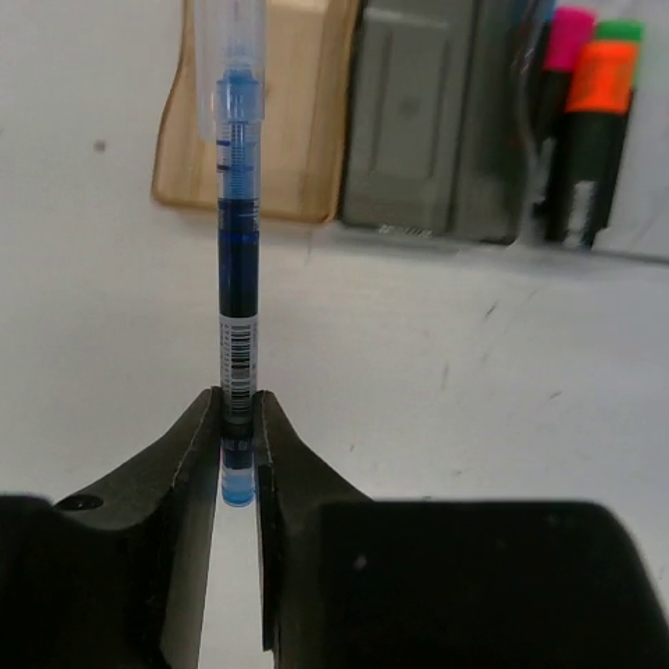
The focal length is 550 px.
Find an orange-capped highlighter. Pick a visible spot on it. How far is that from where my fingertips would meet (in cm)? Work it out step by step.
Where the fingertips would meet: at (237, 403), depth ~ 14.9 cm
Orange-capped highlighter: at (600, 98), depth ~ 26.5 cm
Ahead = object depth - fingertip depth = 26.5 - 14.9 = 11.6 cm
Right of the fingertips ~ 17.3 cm
Down from the fingertips ~ -13.7 cm
Distance = sqrt(ahead**2 + right**2 + down**2) = sqrt(11.6**2 + 17.3**2 + (-13.7)**2) = 24.9 cm
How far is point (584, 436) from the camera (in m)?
0.307
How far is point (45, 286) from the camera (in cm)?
30.2
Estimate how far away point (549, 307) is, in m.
0.303
